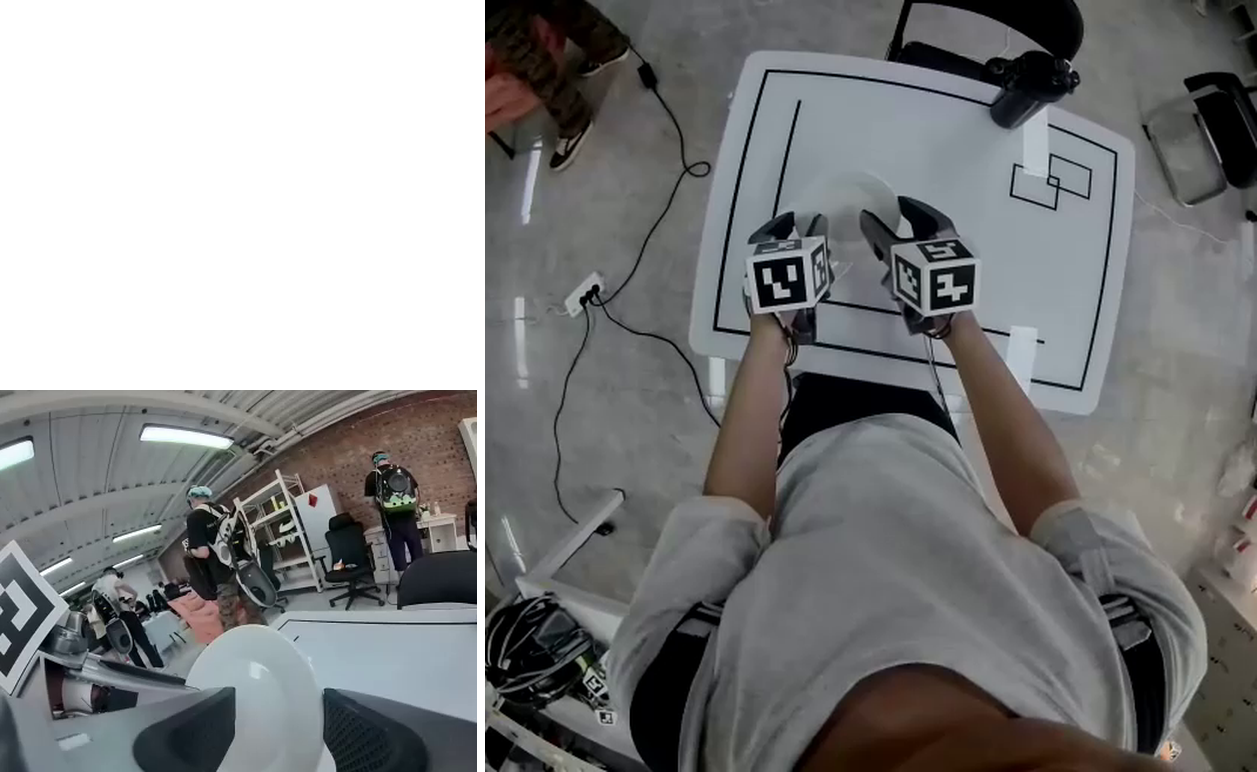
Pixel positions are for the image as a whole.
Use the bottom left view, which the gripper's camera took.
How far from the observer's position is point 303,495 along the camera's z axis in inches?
89.85

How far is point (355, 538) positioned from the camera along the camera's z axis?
1832 mm

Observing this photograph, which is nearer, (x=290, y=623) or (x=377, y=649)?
(x=377, y=649)

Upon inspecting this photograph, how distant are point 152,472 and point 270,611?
119.35 inches

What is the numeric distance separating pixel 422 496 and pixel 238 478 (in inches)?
129.32

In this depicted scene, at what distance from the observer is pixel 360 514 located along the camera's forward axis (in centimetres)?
227.1

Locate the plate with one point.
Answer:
(255, 694)

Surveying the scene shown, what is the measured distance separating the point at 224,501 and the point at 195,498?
9.452ft

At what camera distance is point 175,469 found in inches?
117.20

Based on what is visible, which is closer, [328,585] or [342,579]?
[342,579]

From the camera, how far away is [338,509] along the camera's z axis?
2.21 metres

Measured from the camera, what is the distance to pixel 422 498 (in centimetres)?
154.1

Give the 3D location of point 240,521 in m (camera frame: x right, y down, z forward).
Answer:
(0.005, -0.481, 1.455)

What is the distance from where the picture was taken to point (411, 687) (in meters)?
0.12

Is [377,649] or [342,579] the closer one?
[377,649]

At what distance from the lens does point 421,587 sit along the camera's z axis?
1.395ft

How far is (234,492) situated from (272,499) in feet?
5.05

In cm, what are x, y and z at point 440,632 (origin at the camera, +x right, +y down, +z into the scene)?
(30.8, 7.4, 15.8)
